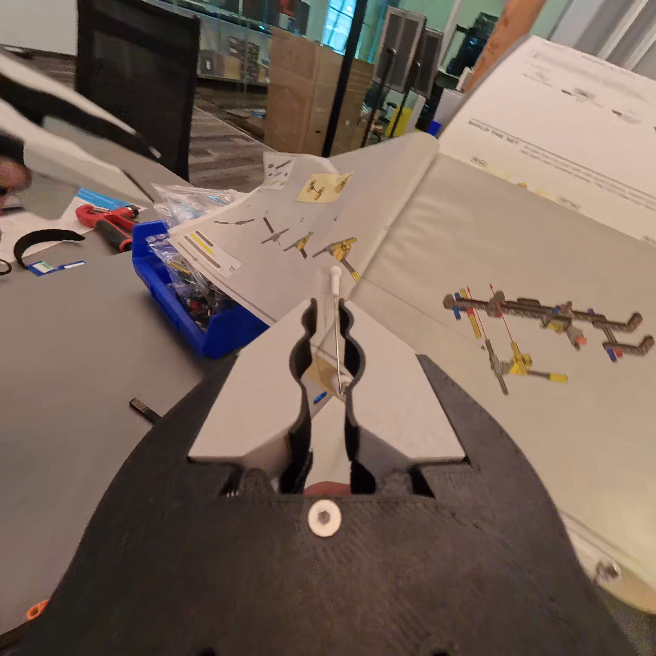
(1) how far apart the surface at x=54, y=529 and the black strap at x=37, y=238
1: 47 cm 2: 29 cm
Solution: 1
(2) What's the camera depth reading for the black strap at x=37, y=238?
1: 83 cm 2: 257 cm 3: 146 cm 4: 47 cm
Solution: 4
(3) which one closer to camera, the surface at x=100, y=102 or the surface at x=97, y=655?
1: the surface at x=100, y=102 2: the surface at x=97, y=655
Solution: 2
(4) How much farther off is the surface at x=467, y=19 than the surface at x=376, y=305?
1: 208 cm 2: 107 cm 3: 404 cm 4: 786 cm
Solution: 3
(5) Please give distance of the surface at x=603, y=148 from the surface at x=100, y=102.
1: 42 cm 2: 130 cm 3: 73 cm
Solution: 2
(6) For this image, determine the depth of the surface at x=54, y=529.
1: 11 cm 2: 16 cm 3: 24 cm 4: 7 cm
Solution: 3
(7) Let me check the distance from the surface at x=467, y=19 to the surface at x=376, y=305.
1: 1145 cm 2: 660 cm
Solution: 2
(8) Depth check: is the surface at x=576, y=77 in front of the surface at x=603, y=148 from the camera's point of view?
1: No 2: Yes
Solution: 1
